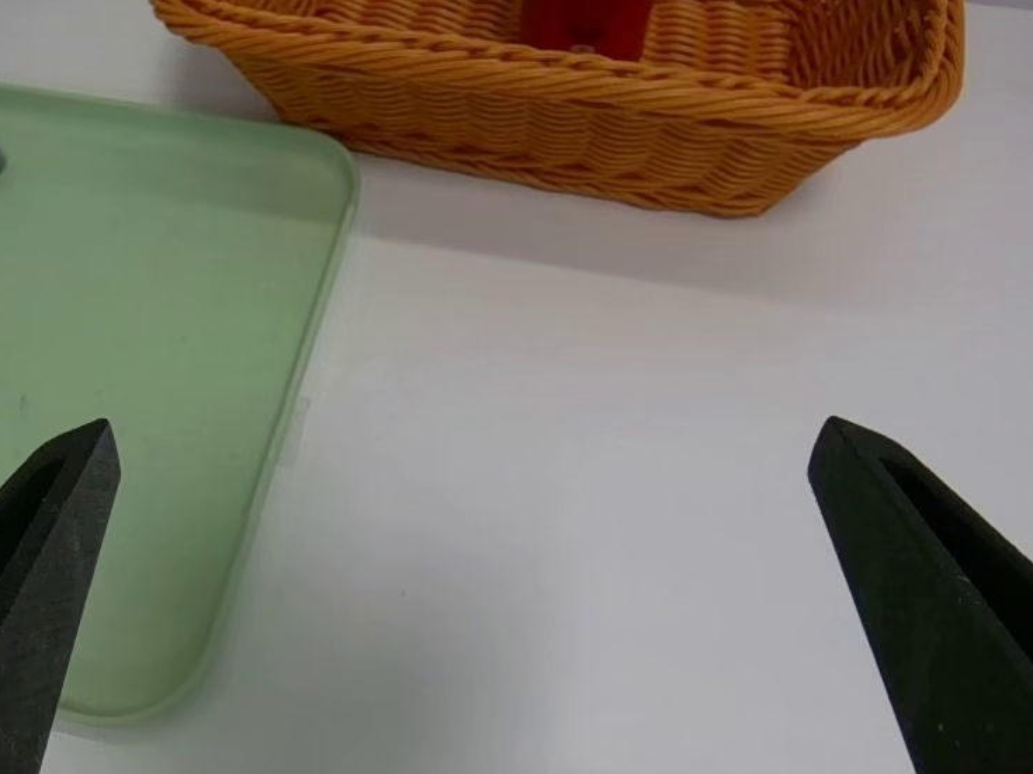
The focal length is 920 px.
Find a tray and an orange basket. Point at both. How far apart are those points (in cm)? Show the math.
Tray: at (37, 396), depth ≈ 36.0 cm
Orange basket: at (572, 118), depth ≈ 34.5 cm
Offset in the image plane ≈ 23.3 cm
Depth offset = 36.0 - 34.5 = 1.5 cm
Straight-line distance = √(offset in the image plane² + depth offset²) = √(23.3² + 1.5²) = 23.3 cm
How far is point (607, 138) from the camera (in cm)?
35.2
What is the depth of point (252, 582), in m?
0.33
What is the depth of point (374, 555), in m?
0.33
